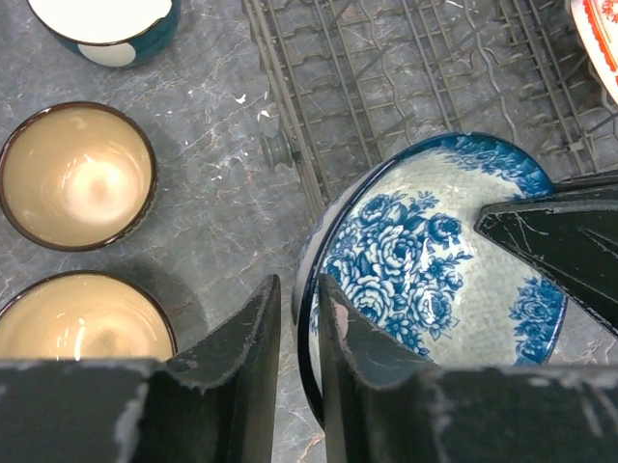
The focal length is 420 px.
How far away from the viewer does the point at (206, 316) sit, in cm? roughly 34.9 cm
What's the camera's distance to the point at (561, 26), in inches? roughly 16.7 in
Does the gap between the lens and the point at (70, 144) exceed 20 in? no
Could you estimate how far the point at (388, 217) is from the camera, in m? roughly 0.174 m
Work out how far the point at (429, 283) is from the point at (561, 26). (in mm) roughly 387 mm
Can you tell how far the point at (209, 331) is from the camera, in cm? roughly 34.8 cm
